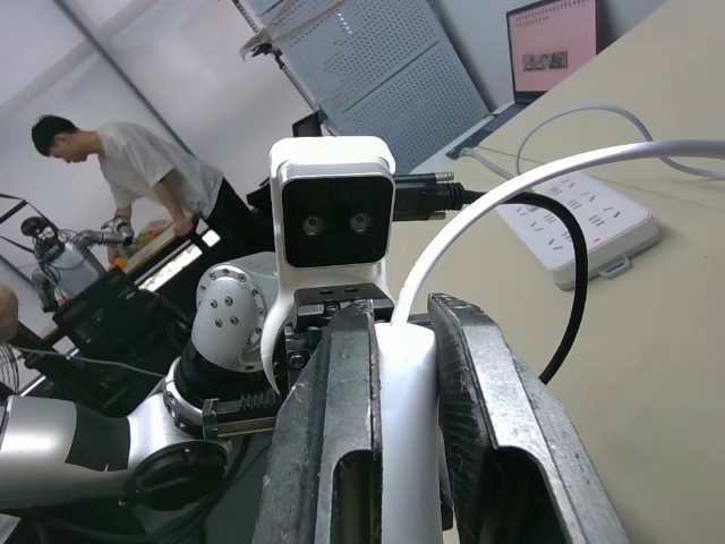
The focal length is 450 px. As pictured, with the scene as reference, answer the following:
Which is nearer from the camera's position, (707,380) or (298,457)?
(298,457)

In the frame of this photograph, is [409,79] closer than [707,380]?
No

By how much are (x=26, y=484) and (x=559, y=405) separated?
307mm

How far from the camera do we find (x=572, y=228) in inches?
7.64

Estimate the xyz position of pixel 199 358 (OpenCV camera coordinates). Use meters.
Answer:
(-0.097, 0.054, 0.276)

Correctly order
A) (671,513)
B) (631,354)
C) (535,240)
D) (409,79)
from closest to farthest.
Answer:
(671,513) → (631,354) → (535,240) → (409,79)

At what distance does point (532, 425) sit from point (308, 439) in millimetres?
31

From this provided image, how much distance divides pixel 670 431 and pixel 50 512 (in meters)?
0.38

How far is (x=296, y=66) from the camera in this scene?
1.33 metres

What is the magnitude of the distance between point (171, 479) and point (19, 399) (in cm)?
10.7

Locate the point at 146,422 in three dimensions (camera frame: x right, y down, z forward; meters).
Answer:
(-0.145, 0.104, 0.306)

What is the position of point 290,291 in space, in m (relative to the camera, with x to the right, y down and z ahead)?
(-0.027, 0.008, 0.185)

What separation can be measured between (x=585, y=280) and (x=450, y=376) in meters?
0.17

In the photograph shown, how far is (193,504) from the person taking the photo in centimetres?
33.9

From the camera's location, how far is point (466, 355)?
71 mm

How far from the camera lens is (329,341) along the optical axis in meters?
0.08

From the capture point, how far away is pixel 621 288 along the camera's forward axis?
0.34 metres

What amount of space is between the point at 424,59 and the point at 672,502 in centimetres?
139.4

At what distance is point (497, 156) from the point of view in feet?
2.11

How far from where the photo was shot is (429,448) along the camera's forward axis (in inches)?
3.12

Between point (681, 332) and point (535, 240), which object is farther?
point (535, 240)

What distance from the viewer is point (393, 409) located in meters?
0.08

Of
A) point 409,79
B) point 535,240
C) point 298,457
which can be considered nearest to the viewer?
point 298,457
